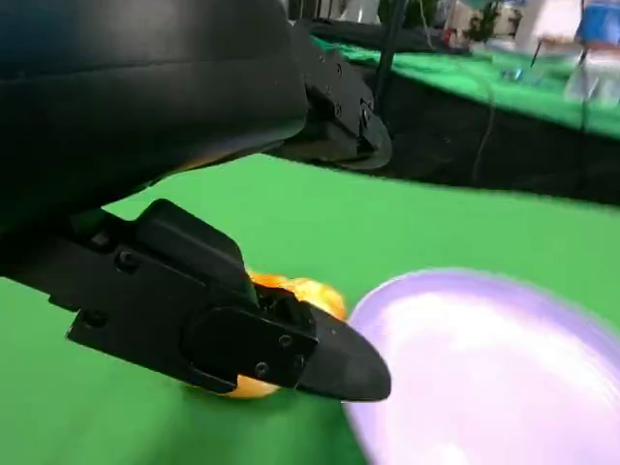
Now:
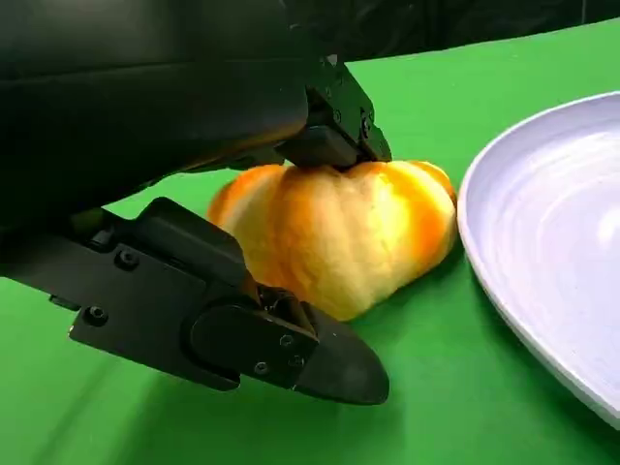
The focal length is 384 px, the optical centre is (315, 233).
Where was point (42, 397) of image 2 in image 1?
[14, 420]
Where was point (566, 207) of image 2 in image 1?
[410, 342]
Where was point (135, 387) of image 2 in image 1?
[98, 422]
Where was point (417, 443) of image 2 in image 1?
out of view
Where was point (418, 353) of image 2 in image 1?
[300, 425]
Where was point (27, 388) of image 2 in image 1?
out of view
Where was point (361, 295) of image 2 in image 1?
hidden
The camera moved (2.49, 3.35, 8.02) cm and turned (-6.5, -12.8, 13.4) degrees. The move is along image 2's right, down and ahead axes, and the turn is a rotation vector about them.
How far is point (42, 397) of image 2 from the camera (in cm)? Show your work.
Match in image 1: (14, 420)
Lens distortion: small
With the camera's turn undone = (14, 420) rotated by (6.5, 12.8, -13.4) degrees = (180, 395)
Parallax in x = 180 - 42 = 138 px
Pixels from centre = 180 - 315 = -135 px
Depth = (focal length * move right - pixels from centre * move ahead) / parallax = (384 * 2.49 - (-135) * 8.02) / 138 = (956.16 - (-1082.7)) / 138 = 2038.86 / 138 = 14.8 cm
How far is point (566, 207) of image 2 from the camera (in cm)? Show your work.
Match in image 1: (410, 342)
Lens distortion: small
With the camera's turn undone = (410, 342) rotated by (6.5, 12.8, -13.4) degrees = (524, 267)
Parallax in y = 267 - 207 = 60 px
Pixels from centre = 267 - 233 = 34 px
Depth = (focal length * move down - pixels from centre * move ahead) / parallax = (384 * 3.35 - 34 * 8.02) / 60 = (1286.4 - 272.68) / 60 = 1013.72 / 60 = 16.9 cm
